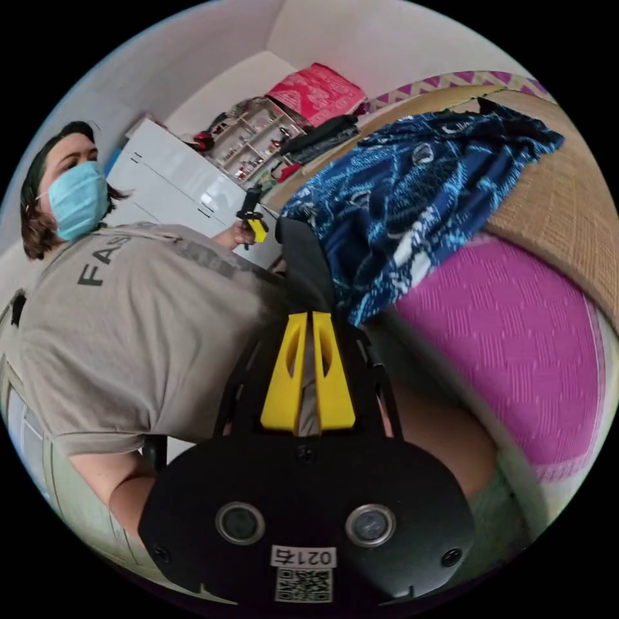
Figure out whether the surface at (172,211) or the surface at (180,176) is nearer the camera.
the surface at (180,176)
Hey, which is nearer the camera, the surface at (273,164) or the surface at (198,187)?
the surface at (198,187)
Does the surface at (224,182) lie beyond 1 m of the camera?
yes
